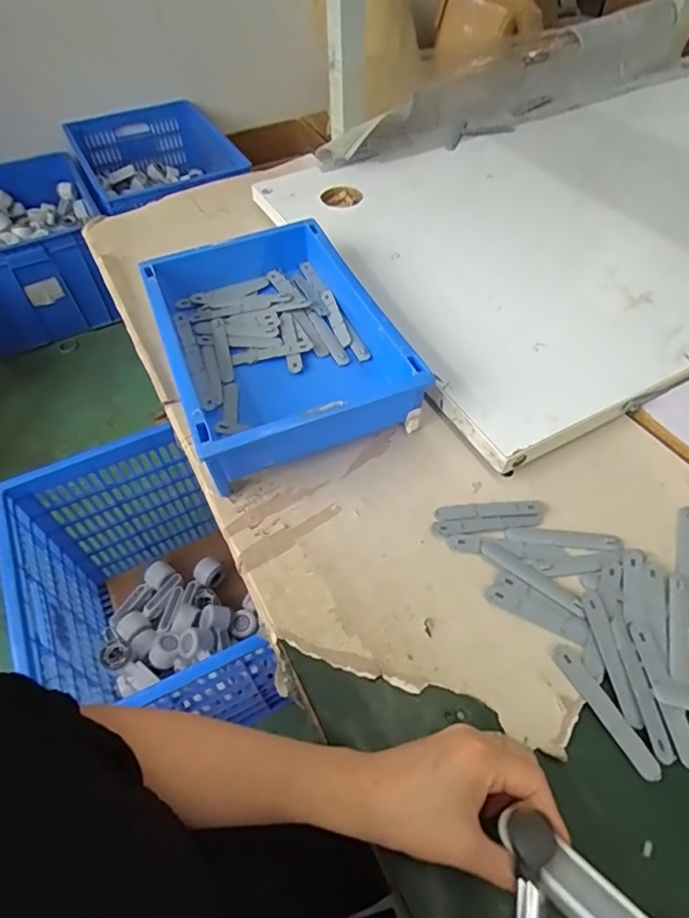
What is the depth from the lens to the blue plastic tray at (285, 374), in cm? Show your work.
Opposite edges: (197, 454), (425, 364)
True size across the view ≈ 26.1 cm
Size in pixels = √((425 - 197)² + (454 - 364)²) = 245 px
Focal length ≈ 520 px
Distance from the camera = focal length · true size / size in pixels = 520 · 26.1 / 245 = 55.4 cm
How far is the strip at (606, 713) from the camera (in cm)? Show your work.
Opposite edges: (557, 646), (659, 781)
True size across the view ≈ 12.0 cm
Size in pixels = √((659 - 557)² + (781 - 646)²) = 169 px
Distance from the camera = focal length · true size / size in pixels = 520 · 12.0 / 169 = 36.9 cm
